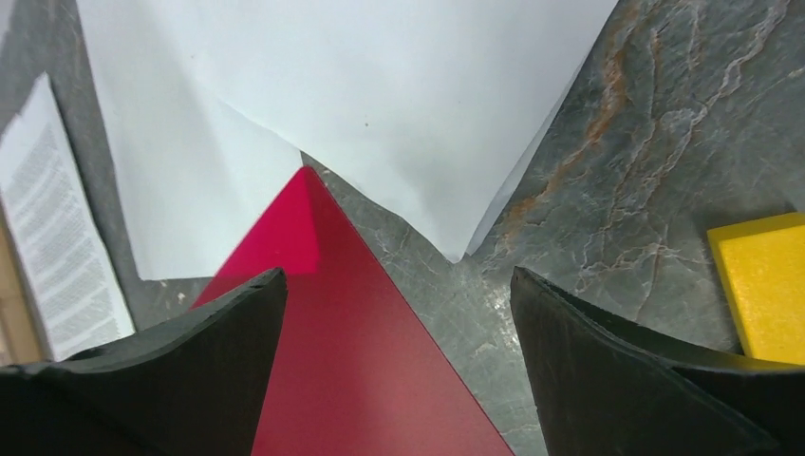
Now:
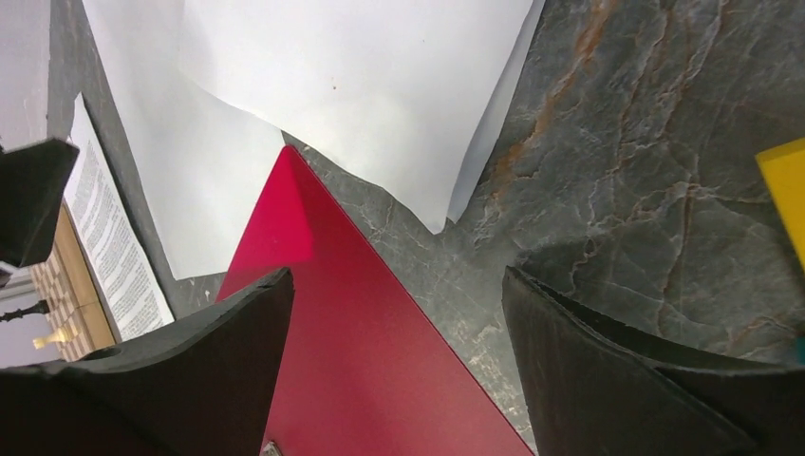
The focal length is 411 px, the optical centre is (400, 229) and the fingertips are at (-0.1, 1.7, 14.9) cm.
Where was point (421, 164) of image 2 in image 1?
[443, 201]
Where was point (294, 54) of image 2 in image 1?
[329, 87]
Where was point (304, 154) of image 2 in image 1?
[322, 176]
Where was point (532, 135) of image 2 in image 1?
[543, 192]
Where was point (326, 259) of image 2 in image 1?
[331, 274]
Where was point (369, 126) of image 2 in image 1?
[397, 163]
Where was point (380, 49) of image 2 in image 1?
[418, 101]
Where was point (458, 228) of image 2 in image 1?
[470, 259]
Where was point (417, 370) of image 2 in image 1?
[411, 380]
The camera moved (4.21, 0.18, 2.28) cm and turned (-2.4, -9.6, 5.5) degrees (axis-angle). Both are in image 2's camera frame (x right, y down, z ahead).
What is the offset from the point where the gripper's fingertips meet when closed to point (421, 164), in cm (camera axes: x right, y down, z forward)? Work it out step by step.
Same point in image 1: (443, 201)
Lens distortion: small
With the camera's turn undone = (443, 201) rotated by (2.4, 9.6, -5.5) degrees = (511, 175)
Disparity in x = 511 - 421 = 90 px
Pixels from centre = 511 - 400 = 111 px
Depth = (focal length · move right - pixels from centre · move ahead) / disparity = (411 · 4.21 - 111 · 2.28) / 90 = (1730.31 - 253.08) / 90 = 1477.23 / 90 = 16.4 cm
Right of the camera = (x - centre x) · depth / focal length = (421 - 400) · 16.4 / 411 = 0.8 cm
Down from the camera = (y - centre y) · depth / focal length = (164 - 229) · 16.4 / 411 = -2.6 cm
Offset = (right, down, depth) - fingertips = (0.8, -2.6, 16.4) - (-0.1, 1.7, 14.9) = (0.9, -4.3, 1.5) cm
Between the fingers? no
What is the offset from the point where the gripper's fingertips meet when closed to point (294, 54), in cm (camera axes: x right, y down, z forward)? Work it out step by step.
Same point in image 1: (329, 87)
Lens distortion: small
With the camera's turn undone = (329, 87) rotated by (2.4, 9.6, -5.5) degrees = (384, 74)
Disparity in x = 384 - 294 = 90 px
Pixels from centre = 384 - 400 = -16 px
Depth = (focal length · move right - pixels from centre · move ahead) / disparity = (411 · 4.21 - (-16) · 2.28) / 90 = (1730.31 - (-36.48)) / 90 = 1766.79 / 90 = 19.6 cm
Right of the camera = (x - centre x) · depth / focal length = (294 - 400) · 19.6 / 411 = -5.1 cm
Down from the camera = (y - centre y) · depth / focal length = (54 - 229) · 19.6 / 411 = -8.3 cm
Offset = (right, down, depth) - fingertips = (-5.1, -8.3, 19.6) - (-0.1, 1.7, 14.9) = (-5.0, -10.0, 4.7) cm
Between the fingers? no
